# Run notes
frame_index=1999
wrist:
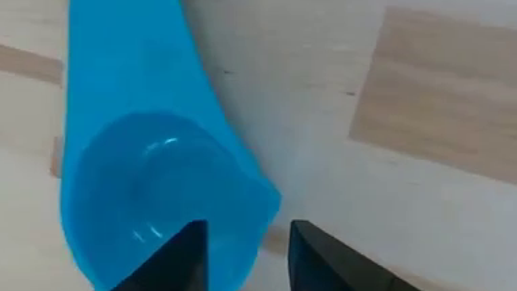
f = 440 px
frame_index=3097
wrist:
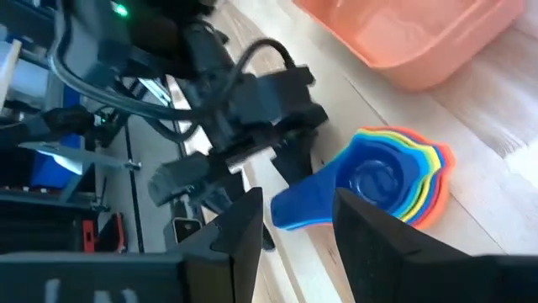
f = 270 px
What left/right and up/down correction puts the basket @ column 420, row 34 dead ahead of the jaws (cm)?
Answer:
Right by 13.6 centimetres, then up by 7.3 centimetres.
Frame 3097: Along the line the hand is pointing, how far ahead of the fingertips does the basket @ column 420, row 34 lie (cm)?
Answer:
19.9 centimetres.
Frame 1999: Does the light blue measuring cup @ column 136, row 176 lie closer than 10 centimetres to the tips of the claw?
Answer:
Yes.
